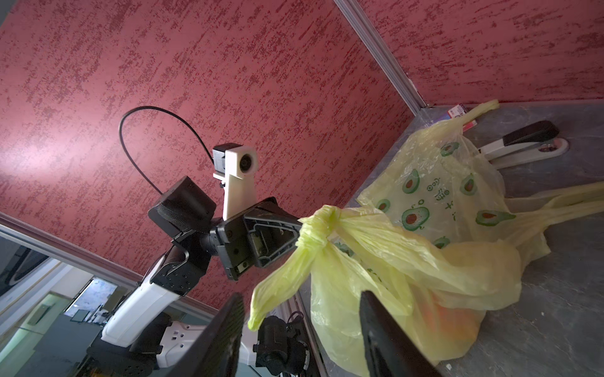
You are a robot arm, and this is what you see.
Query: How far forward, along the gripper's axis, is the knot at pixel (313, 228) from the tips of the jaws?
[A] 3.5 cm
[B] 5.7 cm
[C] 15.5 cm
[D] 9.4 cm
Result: D
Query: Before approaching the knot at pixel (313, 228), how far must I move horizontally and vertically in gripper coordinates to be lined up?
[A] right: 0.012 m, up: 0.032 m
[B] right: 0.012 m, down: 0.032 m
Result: B
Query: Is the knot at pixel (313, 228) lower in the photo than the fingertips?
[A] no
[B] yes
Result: A
